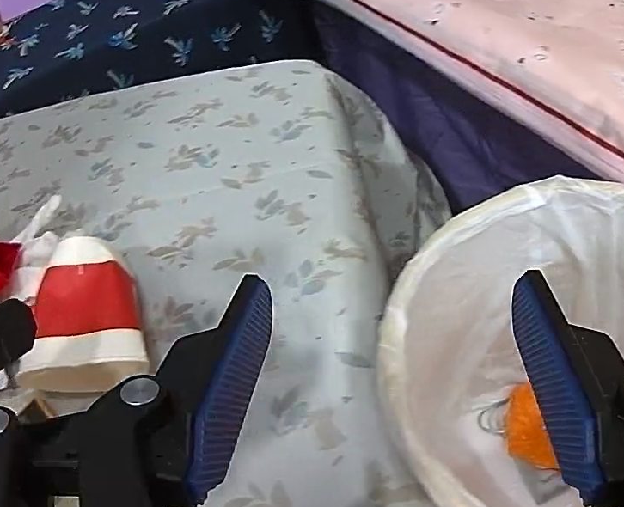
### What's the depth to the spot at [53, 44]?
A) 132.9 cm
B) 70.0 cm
B) 70.0 cm

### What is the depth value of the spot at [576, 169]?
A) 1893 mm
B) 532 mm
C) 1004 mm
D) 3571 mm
B) 532 mm

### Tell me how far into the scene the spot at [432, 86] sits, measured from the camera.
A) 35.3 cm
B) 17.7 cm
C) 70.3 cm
C) 70.3 cm

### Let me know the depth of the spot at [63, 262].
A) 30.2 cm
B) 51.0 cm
A) 30.2 cm

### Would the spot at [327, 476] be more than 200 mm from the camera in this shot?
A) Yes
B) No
A) Yes

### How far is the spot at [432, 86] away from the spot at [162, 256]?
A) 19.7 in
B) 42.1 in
A) 19.7 in

